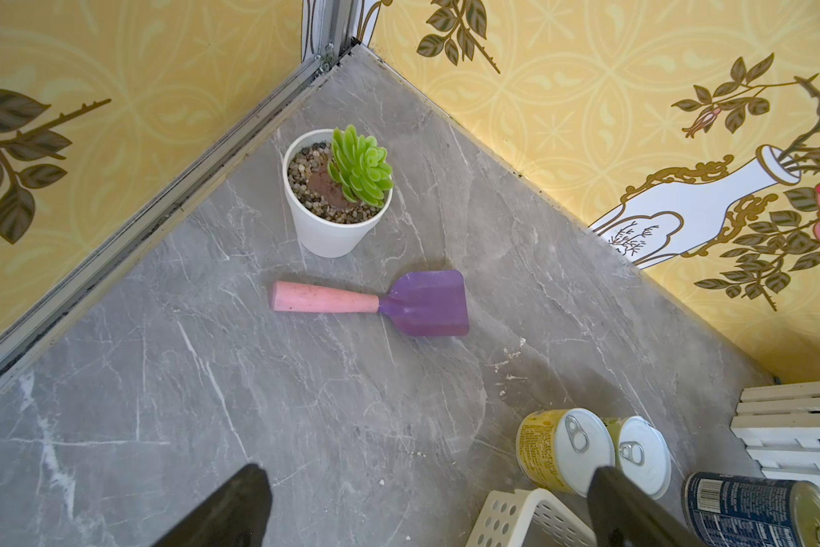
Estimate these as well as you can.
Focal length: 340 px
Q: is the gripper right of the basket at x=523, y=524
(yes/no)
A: No.
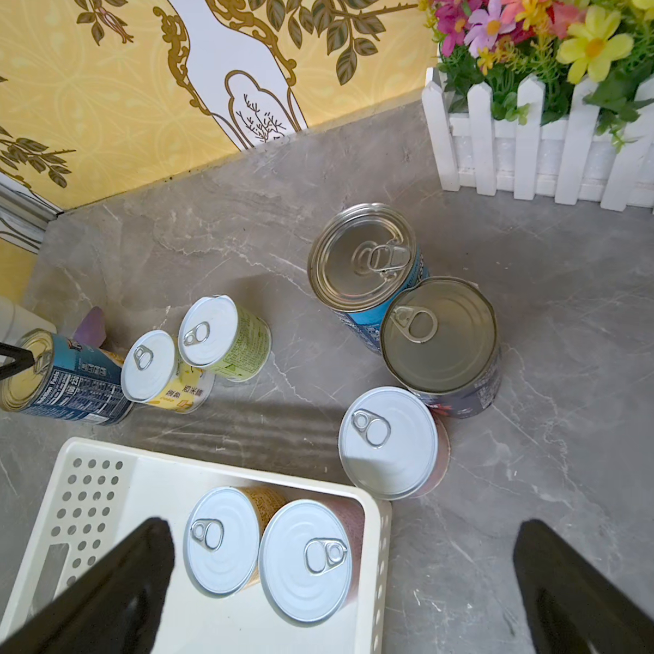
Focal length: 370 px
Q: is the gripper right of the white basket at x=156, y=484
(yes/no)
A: Yes.
